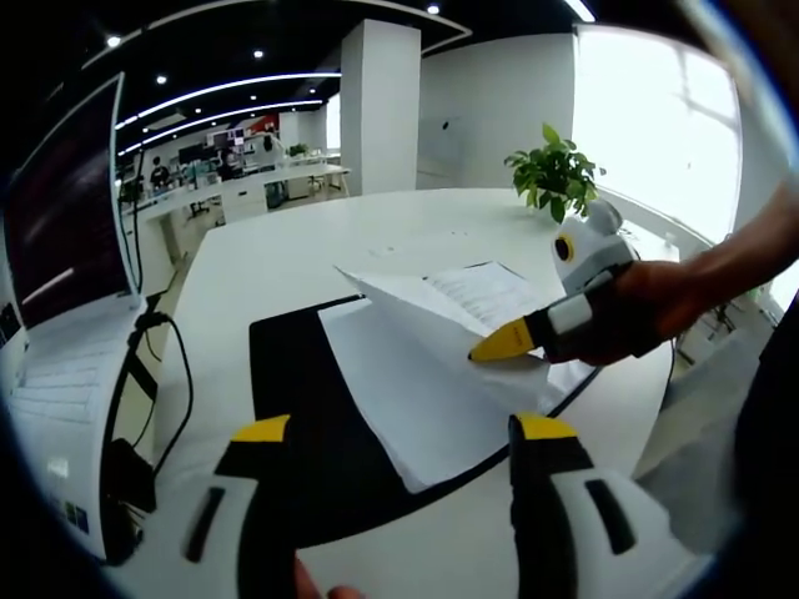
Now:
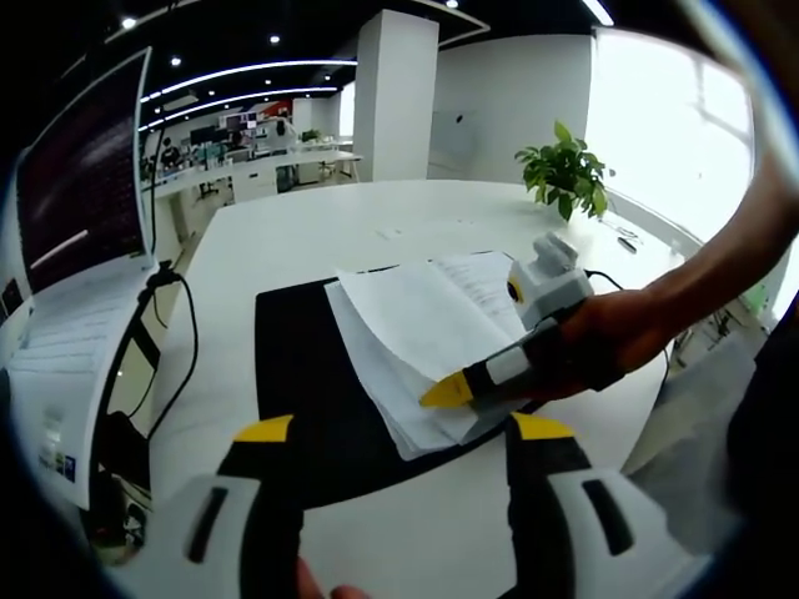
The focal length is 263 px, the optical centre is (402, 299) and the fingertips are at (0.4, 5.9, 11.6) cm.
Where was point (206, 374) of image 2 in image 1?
[207, 411]
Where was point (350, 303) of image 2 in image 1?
[345, 332]
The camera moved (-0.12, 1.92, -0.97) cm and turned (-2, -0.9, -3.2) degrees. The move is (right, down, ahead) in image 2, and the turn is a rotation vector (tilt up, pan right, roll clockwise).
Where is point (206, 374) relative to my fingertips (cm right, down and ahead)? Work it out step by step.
In image 1: (207, 411)
Lens distortion: too large to triangulate
Depth ≈ 23.8 cm
Right of the camera ≈ -23.1 cm
Down from the camera ≈ 8.9 cm
From the fingertips = (right, down, depth) − fingertips = (-23.1, 8.9, 23.8) − (0.4, 5.9, 11.6) = (-23.5, 3.0, 12.2) cm
Between the fingers? no
